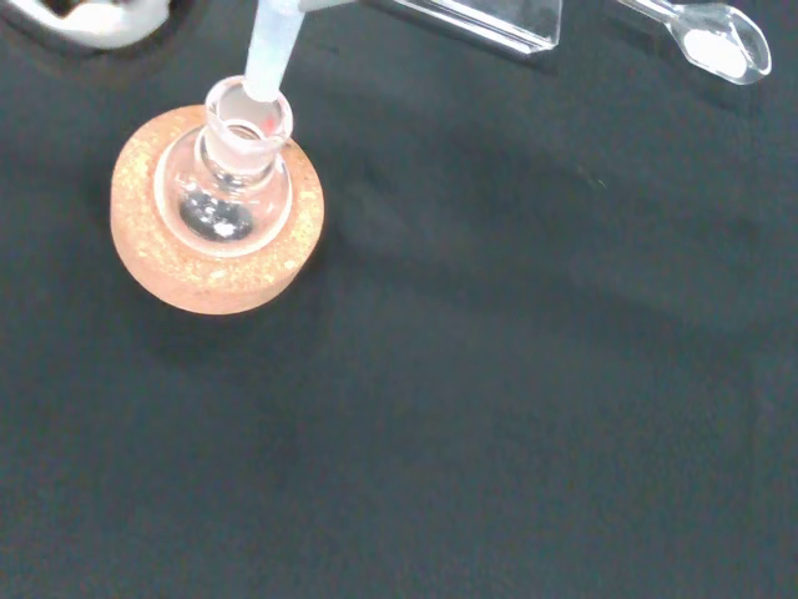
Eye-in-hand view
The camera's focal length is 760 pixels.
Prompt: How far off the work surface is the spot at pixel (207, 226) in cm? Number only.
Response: 3.1

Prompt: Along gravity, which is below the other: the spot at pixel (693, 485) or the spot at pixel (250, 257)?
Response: spot at pixel (693, 485)

